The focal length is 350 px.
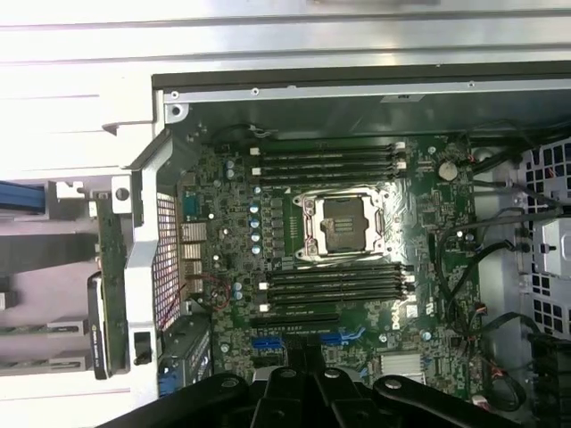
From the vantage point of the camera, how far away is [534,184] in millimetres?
371

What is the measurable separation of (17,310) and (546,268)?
1.672 feet

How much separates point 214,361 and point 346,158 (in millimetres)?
252

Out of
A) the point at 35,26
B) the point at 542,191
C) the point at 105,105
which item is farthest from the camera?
the point at 35,26

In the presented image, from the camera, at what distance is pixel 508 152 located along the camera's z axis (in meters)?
0.388

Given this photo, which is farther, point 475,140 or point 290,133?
point 475,140

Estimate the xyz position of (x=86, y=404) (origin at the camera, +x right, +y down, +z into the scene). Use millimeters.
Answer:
(-214, 200, 373)

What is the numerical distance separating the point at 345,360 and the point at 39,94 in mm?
440

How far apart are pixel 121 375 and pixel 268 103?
0.327 metres

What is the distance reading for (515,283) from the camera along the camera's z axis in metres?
0.389

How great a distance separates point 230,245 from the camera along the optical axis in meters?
0.365

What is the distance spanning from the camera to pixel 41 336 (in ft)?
1.198

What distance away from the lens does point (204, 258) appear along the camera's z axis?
0.360m

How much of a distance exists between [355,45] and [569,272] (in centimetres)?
30.4

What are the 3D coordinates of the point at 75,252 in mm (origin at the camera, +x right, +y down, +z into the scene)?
(-209, 35, 348)

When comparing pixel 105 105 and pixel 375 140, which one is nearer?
pixel 105 105

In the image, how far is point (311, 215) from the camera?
36.4 cm

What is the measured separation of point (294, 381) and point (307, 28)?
0.391 m

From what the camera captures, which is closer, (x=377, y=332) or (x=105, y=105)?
(x=105, y=105)

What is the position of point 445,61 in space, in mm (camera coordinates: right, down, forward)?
(180, -176, 389)

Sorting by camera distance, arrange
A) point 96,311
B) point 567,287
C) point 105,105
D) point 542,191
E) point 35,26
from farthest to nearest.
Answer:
point 35,26 > point 542,191 > point 567,287 > point 96,311 > point 105,105

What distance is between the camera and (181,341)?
286 millimetres

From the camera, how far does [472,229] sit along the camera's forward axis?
37.1 cm
